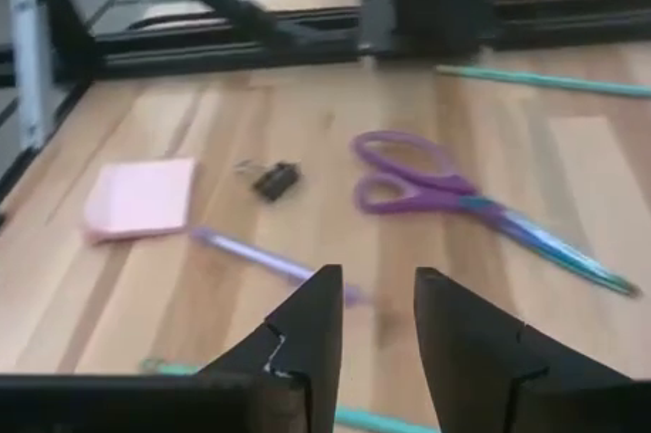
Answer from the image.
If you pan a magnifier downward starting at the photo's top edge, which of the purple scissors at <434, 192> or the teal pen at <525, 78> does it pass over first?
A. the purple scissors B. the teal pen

B

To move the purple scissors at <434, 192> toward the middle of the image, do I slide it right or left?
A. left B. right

A

